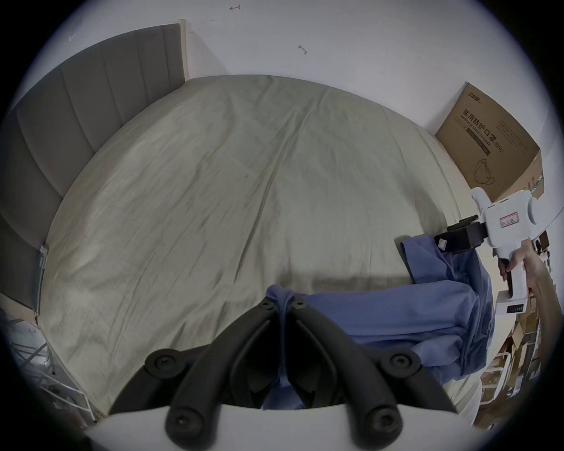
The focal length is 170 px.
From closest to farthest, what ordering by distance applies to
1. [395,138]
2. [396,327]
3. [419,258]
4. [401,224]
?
[396,327] → [419,258] → [401,224] → [395,138]

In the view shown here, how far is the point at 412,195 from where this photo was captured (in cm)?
27.1

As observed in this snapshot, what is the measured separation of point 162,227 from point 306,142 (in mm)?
278

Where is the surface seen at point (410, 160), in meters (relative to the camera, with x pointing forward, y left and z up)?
(0.347, -0.350, 0.181)

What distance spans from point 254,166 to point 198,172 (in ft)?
0.284

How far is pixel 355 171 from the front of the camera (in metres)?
0.270

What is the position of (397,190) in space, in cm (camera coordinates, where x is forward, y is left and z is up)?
(26.7, -22.2, 6.9)

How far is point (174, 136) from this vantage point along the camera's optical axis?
0.881ft

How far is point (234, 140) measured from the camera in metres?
0.270

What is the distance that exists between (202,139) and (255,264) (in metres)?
0.259

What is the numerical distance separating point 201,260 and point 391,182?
1.131 ft

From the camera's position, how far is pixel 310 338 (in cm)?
6.4

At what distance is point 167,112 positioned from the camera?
0.332 metres

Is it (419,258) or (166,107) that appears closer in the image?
(419,258)

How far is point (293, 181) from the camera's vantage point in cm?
23.5

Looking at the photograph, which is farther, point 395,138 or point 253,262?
point 395,138

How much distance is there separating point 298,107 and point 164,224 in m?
0.423

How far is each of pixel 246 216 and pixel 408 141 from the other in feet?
1.956

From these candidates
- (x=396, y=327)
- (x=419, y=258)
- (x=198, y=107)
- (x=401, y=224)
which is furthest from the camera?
(x=198, y=107)

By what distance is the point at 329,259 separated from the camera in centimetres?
18.5

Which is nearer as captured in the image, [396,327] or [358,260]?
[396,327]

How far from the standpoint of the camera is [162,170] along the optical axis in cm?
22.0

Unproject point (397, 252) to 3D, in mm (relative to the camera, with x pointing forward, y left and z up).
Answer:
(202, -166, -37)
